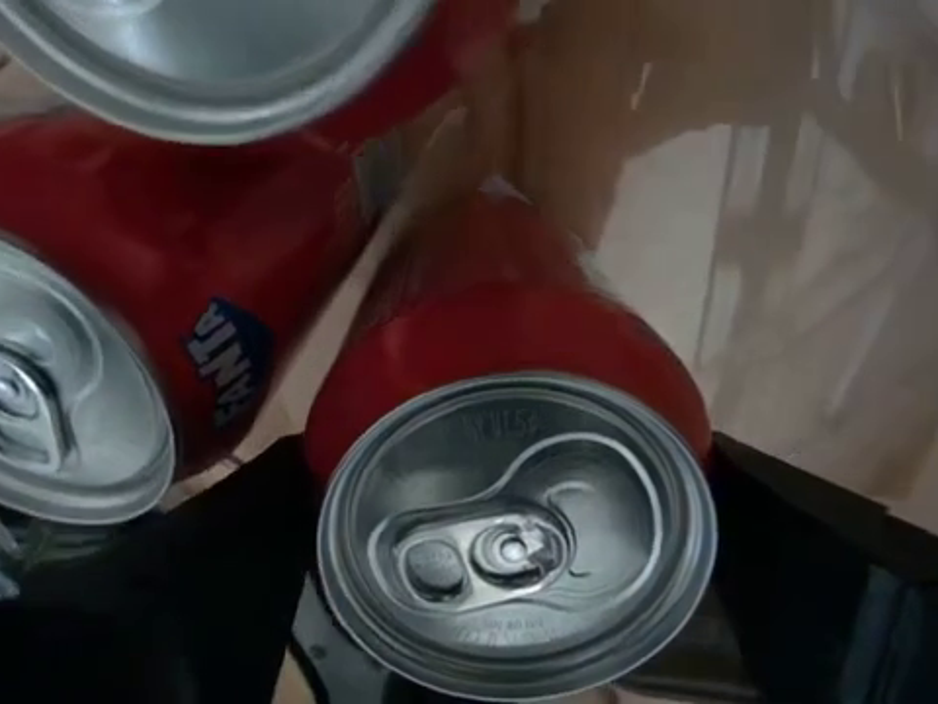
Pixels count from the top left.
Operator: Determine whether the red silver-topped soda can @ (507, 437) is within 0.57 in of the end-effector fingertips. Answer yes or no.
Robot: No
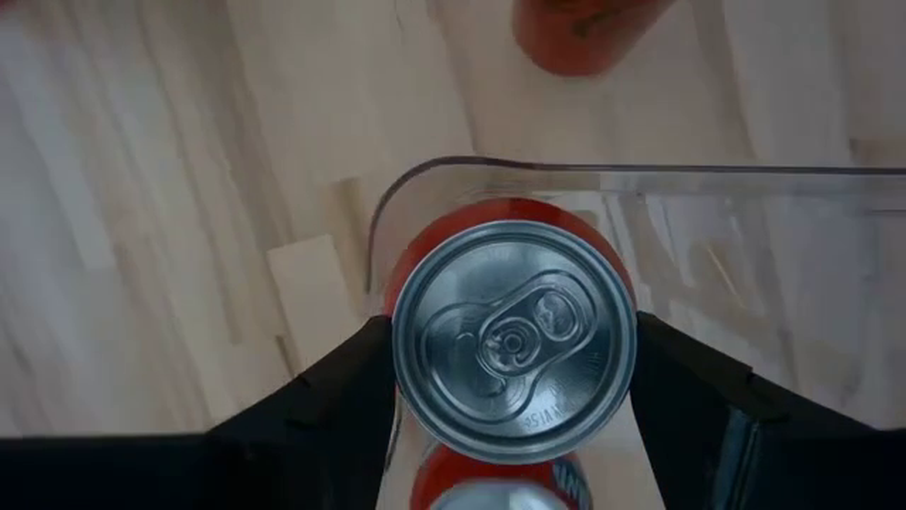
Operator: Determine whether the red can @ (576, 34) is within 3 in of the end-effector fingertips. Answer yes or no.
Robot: No
